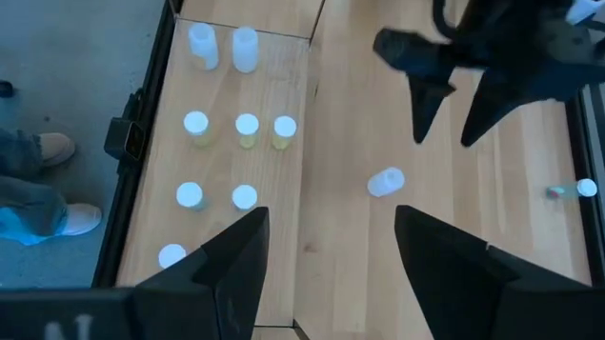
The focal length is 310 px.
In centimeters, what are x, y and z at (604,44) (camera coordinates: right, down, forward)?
(19.5, -8.1, 19.7)

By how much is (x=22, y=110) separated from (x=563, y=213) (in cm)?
175.6

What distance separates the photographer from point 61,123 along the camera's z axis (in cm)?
123.4

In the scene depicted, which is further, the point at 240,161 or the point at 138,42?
the point at 138,42

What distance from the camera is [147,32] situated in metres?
1.384

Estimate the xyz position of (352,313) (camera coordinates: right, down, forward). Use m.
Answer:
(0.069, 0.201, 0.429)

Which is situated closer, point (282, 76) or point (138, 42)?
point (282, 76)

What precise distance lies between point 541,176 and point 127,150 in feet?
2.169

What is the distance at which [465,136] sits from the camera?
320 mm

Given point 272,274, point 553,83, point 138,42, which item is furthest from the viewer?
point 138,42

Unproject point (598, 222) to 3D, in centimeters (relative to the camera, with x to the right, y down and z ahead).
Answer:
(49.8, 8.8, 51.2)

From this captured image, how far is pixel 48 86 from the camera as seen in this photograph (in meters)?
1.261

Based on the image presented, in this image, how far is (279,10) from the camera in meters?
0.529

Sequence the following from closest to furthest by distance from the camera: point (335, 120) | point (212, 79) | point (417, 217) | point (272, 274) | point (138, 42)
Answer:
point (417, 217) < point (272, 274) < point (212, 79) < point (335, 120) < point (138, 42)

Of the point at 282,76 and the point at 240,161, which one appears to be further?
the point at 282,76

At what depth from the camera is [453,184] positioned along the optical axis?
0.505m

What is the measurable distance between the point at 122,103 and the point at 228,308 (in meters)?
1.465

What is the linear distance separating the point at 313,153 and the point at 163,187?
218 mm

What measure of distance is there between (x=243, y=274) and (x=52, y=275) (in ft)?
4.523

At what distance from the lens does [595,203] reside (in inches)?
20.52

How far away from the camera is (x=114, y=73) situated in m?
1.317

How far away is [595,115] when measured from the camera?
570 mm

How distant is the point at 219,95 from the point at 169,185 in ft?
0.456
